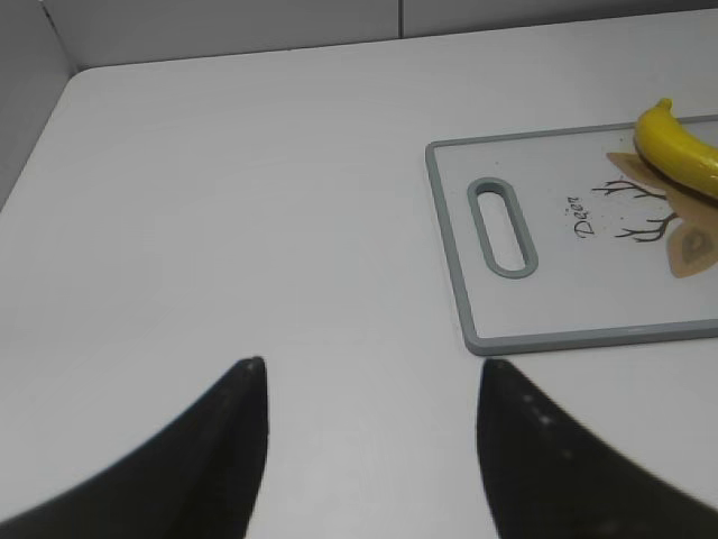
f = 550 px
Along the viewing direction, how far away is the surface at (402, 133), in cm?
53.5 centimetres.
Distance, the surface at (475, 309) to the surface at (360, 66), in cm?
34.5 centimetres.
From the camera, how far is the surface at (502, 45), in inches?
24.6 inches.
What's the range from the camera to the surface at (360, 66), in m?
0.616 metres.
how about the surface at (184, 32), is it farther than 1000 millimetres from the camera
Nope.
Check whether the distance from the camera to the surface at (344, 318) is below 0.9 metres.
Yep.
